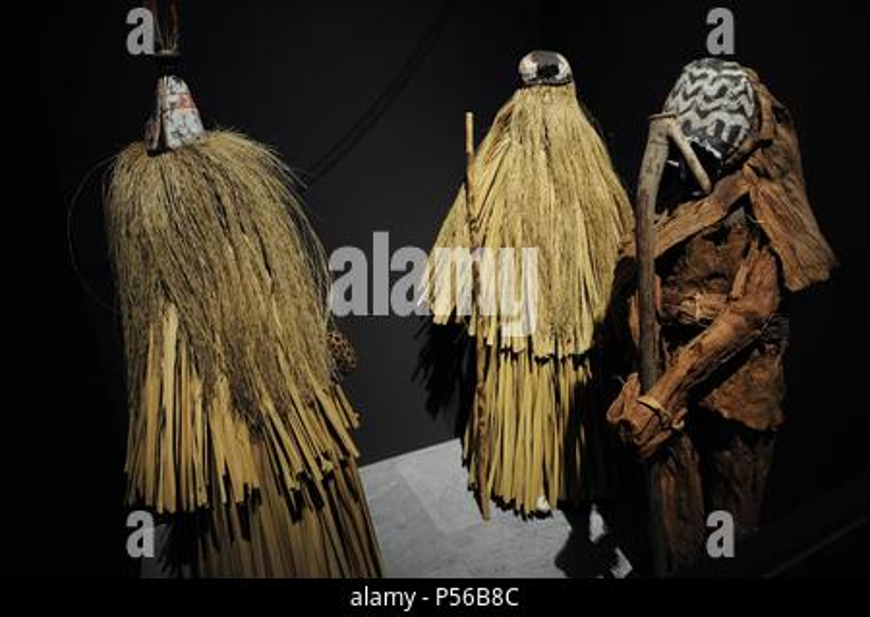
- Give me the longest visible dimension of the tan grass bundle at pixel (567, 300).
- 1.86 meters
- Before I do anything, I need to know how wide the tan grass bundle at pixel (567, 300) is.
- 0.74 meters
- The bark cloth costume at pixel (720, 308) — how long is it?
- 1.54 meters
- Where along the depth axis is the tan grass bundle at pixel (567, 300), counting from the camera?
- 3.16 meters
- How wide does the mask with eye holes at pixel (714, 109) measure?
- 0.27 meters
